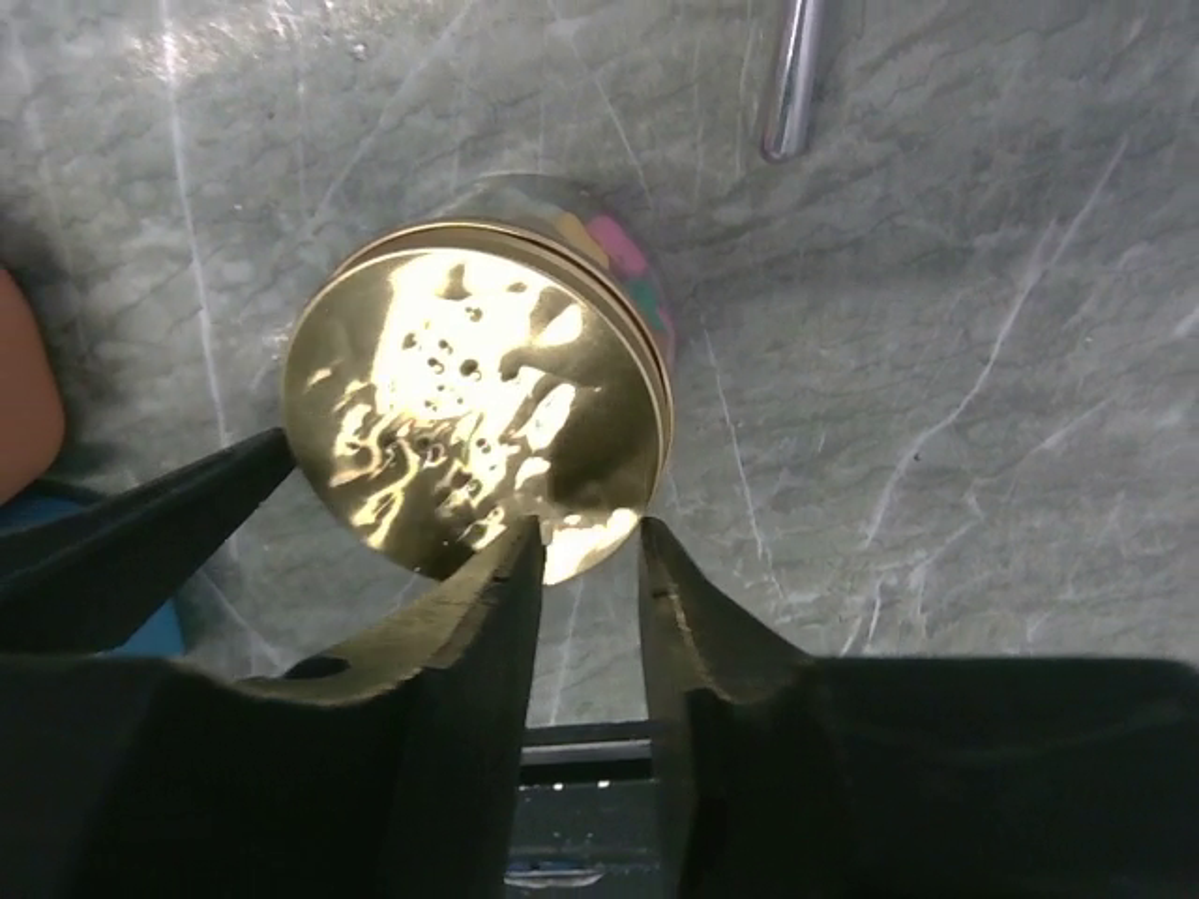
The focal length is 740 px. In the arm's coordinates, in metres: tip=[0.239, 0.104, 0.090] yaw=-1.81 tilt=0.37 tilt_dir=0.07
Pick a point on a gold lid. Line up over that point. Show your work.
Gold lid: pixel (473, 388)
Where the gripper would land: (592, 515)
Error right in the image ≈ -0.023 m
Error up in the image ≈ 0.027 m
Image right, in the arm's axes = (cos(yaw), sin(yaw)) = (cos(-1.81), sin(-1.81)) = (-0.237, -0.972)
Image up, in the arm's axes = (-sin(yaw), cos(yaw)) = (0.972, -0.237)
Move = error right × image right + error up × image up = -0.023 × (-0.237, -0.972) + 0.027 × (0.972, -0.237) = (0.032, 0.016) m
Goal = tip + move = (0.239, 0.104) + (0.032, 0.016) = (0.271, 0.120) m
Length of the move = √(0.032² + 0.016²) = 0.036 m
Already lined up (within 0.02 m)? 0.036 ≥ 0.02, so no
